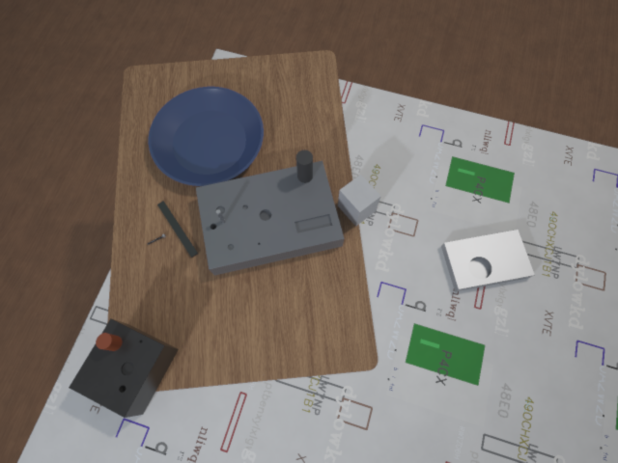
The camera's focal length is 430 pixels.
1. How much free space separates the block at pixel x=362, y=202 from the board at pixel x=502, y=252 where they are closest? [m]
0.122
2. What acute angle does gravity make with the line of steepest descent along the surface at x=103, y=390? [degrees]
90
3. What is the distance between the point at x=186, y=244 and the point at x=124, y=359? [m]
0.202
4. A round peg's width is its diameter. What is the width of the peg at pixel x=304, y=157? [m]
0.026
